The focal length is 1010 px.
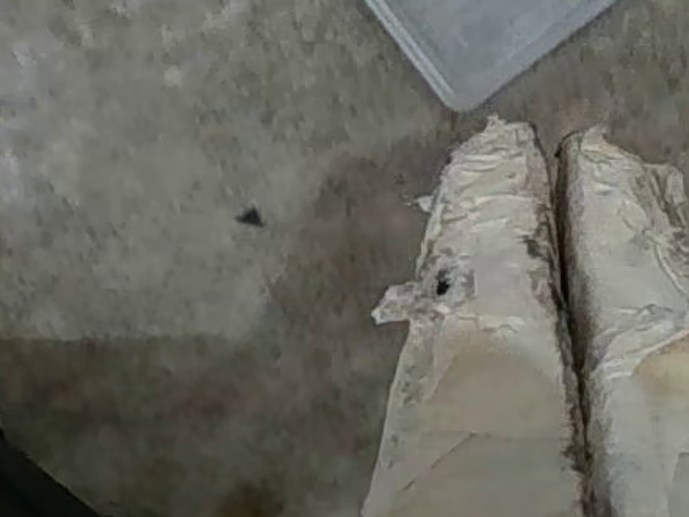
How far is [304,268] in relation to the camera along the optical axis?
0.566m

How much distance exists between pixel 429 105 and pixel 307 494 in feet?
0.749

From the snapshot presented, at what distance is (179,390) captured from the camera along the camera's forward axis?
587 mm

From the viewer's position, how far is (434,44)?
0.540m

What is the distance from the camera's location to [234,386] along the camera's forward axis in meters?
0.581

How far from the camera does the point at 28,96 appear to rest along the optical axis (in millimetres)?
585

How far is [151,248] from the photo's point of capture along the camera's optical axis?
0.582 m

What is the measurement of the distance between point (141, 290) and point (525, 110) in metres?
0.237

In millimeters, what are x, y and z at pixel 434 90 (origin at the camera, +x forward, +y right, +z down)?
(543, 50, -92)

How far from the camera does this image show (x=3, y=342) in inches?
23.76

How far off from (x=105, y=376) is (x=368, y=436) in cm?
15.3

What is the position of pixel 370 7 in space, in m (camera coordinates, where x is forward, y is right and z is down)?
(0.545, 0.015, -0.136)

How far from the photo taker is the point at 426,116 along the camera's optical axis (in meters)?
0.545

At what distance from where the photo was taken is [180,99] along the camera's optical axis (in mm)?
569

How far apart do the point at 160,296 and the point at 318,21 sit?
0.177 m

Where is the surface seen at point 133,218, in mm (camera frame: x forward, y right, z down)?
(581, -116, -23)
